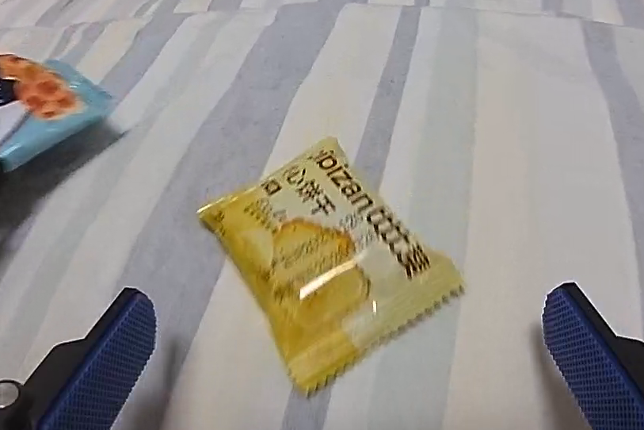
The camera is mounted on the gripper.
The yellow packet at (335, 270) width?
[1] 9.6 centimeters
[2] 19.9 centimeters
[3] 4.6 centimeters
[3]
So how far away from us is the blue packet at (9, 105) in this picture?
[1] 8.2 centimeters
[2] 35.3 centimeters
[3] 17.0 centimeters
[3]
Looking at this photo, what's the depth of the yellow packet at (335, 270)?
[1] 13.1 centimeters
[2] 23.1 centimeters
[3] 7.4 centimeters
[1]
